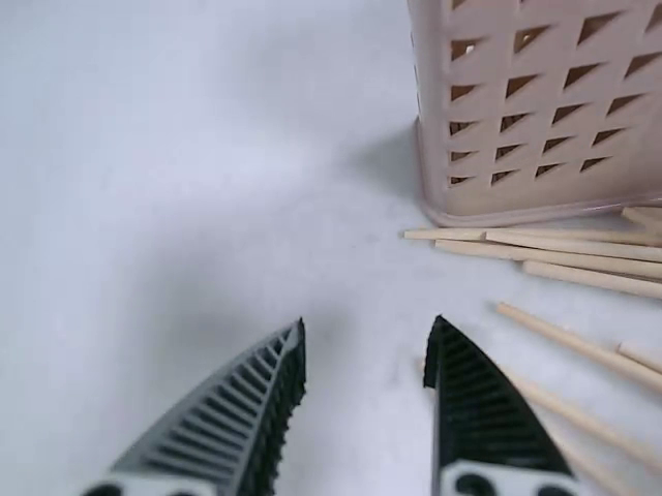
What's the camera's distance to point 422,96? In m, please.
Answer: 0.15
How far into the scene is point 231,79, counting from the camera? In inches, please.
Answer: 11
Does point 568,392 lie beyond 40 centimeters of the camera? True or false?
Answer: false
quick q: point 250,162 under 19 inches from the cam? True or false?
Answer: true
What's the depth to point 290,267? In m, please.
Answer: 0.21
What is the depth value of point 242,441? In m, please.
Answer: 0.09
